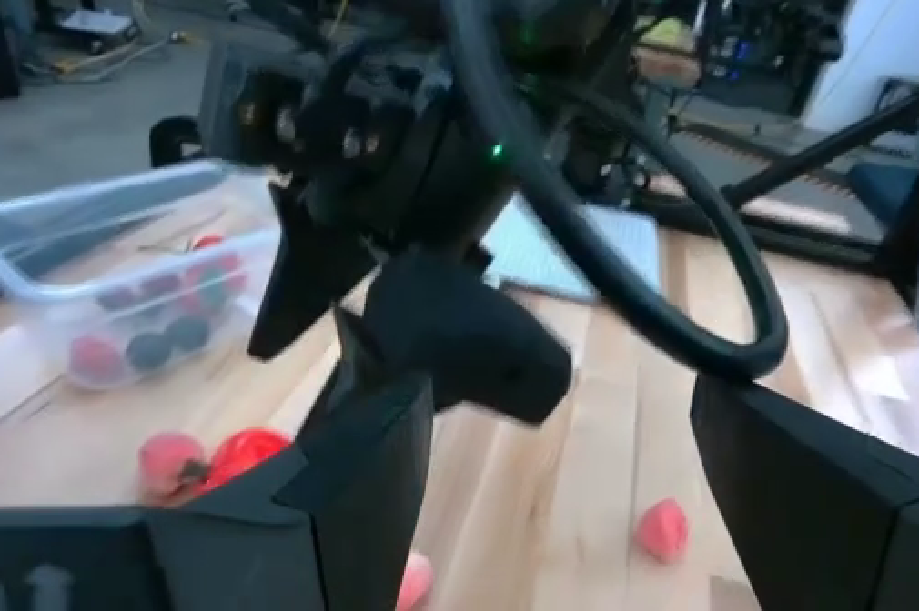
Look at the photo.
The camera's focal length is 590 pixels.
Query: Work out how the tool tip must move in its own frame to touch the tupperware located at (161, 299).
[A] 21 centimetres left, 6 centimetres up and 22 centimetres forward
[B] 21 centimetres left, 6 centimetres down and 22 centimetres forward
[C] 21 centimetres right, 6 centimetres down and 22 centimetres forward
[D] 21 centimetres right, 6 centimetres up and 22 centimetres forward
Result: B
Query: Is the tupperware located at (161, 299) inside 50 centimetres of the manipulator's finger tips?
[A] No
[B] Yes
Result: B
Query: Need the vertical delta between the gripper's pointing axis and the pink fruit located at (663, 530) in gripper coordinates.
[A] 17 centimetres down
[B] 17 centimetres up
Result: A
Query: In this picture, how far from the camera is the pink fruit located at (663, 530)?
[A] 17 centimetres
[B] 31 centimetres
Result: B
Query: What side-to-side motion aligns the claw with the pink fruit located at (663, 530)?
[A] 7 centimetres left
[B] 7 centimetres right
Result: B
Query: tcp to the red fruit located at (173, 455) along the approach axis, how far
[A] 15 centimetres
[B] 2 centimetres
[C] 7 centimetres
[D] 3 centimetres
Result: A
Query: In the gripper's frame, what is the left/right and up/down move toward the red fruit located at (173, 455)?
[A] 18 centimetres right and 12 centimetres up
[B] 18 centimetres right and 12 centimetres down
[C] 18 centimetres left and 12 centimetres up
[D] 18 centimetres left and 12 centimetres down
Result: D
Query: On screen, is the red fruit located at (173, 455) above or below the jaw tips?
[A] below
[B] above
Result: A
